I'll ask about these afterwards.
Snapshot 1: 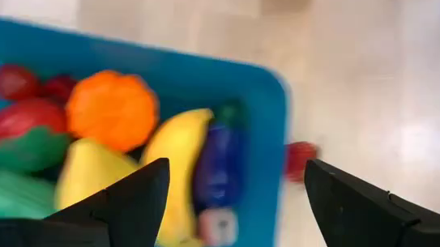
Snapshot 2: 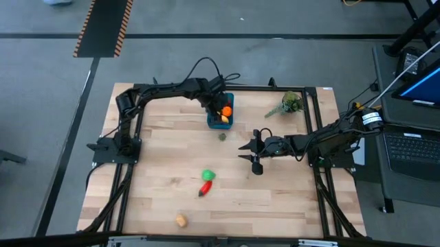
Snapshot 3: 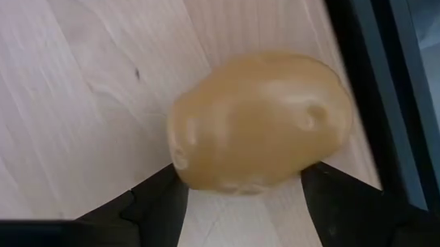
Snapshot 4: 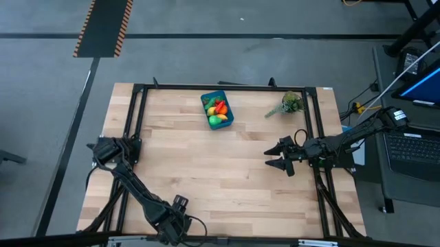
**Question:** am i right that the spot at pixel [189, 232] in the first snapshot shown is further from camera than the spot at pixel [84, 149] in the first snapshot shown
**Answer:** yes

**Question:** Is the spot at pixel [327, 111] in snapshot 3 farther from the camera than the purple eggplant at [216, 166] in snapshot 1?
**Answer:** no

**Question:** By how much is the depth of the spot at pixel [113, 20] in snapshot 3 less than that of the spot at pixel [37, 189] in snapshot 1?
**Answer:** 7.2 centimeters

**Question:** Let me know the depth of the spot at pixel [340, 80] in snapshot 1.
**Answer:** 22.9 centimeters

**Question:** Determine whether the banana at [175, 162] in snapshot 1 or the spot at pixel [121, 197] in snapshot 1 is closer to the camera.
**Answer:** the spot at pixel [121, 197] in snapshot 1

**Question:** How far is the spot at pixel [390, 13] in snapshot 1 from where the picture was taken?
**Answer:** 24.9 centimeters

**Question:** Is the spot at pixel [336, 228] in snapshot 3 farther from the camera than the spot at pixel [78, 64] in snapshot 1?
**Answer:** no

